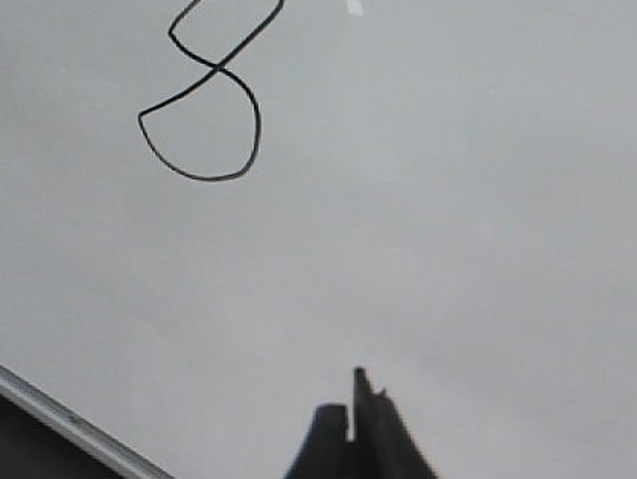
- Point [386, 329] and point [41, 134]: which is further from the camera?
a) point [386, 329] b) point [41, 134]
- b
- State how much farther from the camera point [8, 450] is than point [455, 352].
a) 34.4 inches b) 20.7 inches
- a
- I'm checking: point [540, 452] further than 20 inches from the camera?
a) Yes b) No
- b
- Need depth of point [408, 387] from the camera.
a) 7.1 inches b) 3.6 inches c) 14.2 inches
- c
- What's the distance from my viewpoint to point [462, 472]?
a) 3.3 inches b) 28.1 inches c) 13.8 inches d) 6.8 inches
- c
